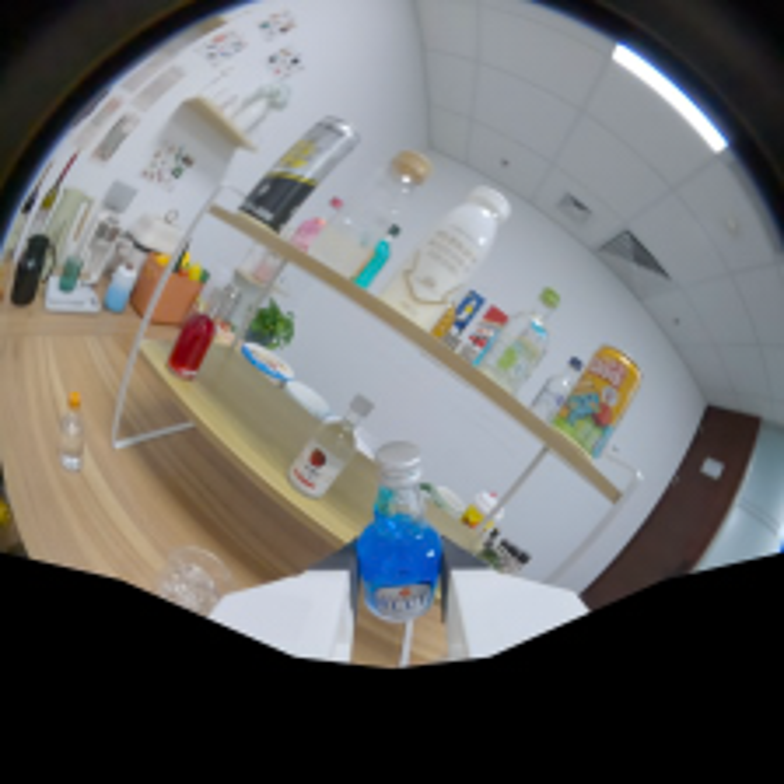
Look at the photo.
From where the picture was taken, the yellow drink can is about 201 millimetres away.
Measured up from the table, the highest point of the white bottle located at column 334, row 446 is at 251 millimetres.
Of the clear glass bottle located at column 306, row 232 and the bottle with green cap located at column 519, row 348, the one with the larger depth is the clear glass bottle.
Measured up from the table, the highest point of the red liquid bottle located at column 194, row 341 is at 226 millimetres.
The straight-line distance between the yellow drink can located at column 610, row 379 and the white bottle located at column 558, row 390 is 112 millimetres.
